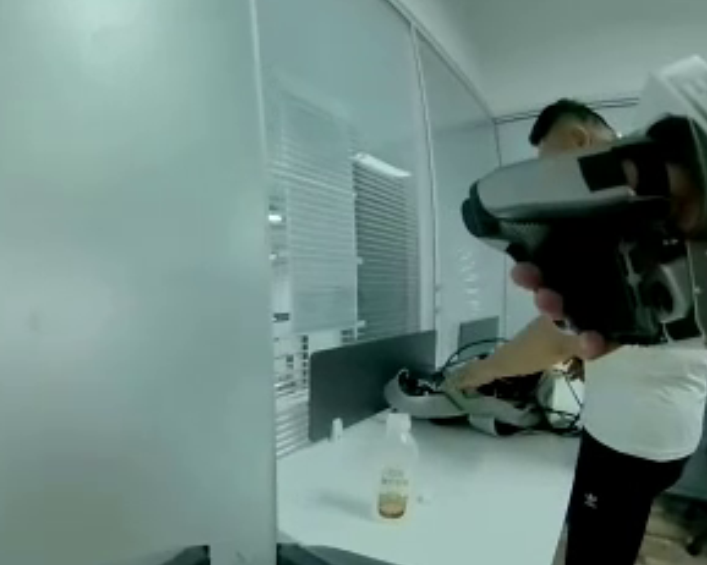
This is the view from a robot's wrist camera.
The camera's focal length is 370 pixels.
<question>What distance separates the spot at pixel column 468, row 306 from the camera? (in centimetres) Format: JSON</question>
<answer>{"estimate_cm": 191.5}</answer>
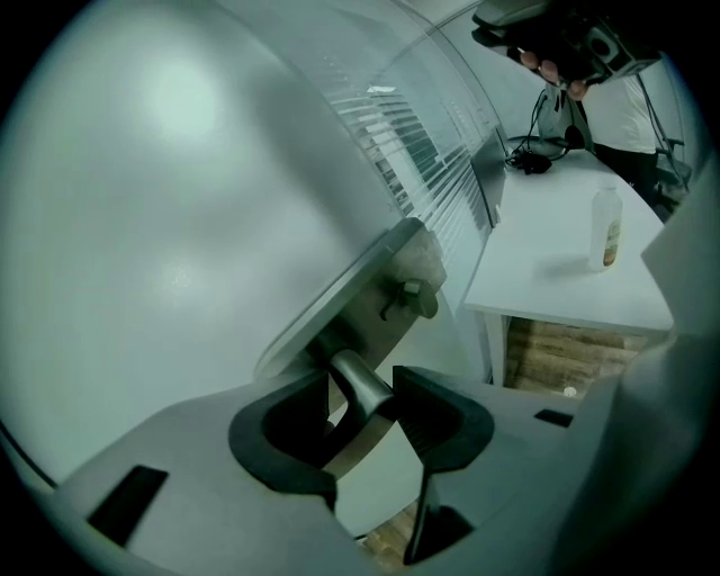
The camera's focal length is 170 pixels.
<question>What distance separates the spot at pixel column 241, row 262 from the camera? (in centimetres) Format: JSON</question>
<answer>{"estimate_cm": 14.6}</answer>
